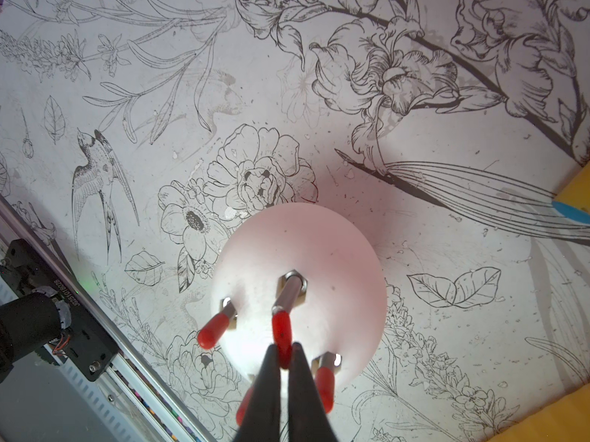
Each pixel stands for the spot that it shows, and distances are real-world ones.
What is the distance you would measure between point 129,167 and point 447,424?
39.0 cm

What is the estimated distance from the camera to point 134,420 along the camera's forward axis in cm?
33.2

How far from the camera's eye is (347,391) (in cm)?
25.5

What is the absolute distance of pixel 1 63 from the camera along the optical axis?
0.277 m

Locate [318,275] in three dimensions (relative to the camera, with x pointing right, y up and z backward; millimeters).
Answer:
(12, -25, -127)

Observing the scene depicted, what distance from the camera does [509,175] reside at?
192mm

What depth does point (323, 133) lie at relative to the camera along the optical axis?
21.4 cm

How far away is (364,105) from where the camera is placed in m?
0.204

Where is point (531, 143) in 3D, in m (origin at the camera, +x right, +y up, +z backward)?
(0.167, 0.052, -0.186)

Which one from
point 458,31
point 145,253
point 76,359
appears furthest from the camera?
point 76,359

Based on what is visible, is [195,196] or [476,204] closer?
[476,204]

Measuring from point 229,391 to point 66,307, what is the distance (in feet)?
0.759

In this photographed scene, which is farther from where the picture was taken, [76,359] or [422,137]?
[76,359]

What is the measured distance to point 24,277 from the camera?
0.315m

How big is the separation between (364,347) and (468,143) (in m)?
0.160

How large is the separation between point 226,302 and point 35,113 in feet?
1.137

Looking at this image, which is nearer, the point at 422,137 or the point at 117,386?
the point at 422,137

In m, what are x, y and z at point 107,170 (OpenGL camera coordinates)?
(-0.211, 0.053, -0.271)

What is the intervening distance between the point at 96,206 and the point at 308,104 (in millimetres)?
265

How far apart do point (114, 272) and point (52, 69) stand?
22.4cm

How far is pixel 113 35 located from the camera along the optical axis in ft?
0.784

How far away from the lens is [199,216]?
0.255 m

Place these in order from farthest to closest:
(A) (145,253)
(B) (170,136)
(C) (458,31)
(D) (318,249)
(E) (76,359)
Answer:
(E) (76,359), (A) (145,253), (B) (170,136), (C) (458,31), (D) (318,249)
